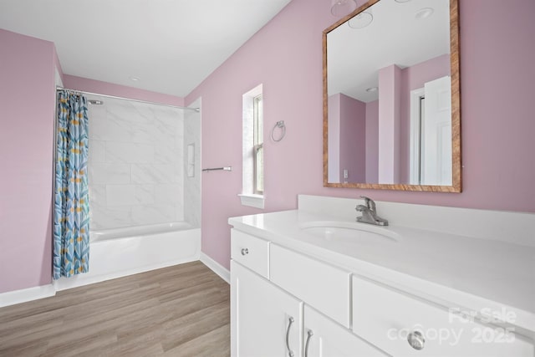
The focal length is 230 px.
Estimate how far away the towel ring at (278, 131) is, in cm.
176.2
